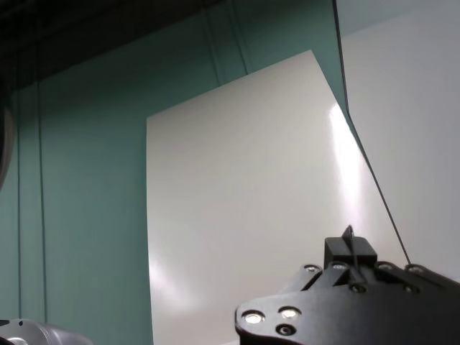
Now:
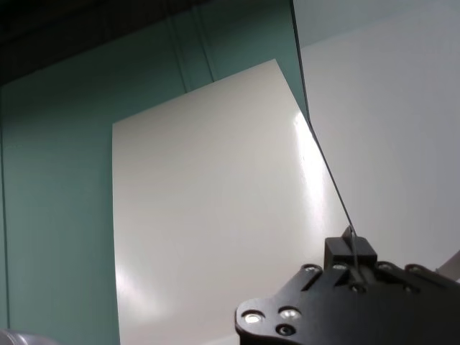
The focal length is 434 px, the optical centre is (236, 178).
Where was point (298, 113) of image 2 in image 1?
[334, 105]
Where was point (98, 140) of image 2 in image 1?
[133, 134]
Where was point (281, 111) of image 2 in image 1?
[316, 104]
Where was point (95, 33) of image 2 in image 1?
[130, 28]
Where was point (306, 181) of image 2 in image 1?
[342, 176]
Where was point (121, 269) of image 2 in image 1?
[153, 264]
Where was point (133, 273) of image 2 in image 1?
[166, 267]
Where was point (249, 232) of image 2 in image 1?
[283, 228]
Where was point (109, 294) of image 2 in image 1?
[143, 287]
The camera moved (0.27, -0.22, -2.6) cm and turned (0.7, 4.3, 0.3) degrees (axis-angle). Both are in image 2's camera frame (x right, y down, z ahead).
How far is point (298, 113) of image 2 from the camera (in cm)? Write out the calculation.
Same point in image 1: (334, 105)
Lens distortion: small
Without the rotation = (334, 105) rotated by (-0.7, -4.3, -0.3) degrees = (300, 111)
Parallax in x = 300 − 298 = 2 px, too small to triangulate
Depth by eye ≈ 171.7 cm
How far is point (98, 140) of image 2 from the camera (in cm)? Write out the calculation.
Same point in image 1: (133, 134)
Lens distortion: small
Without the rotation = (133, 134) rotated by (-0.7, -4.3, -0.3) degrees = (98, 139)
Parallax in y = 139 − 140 = -1 px, too small to triangulate
Depth by eye ≈ 204.4 cm
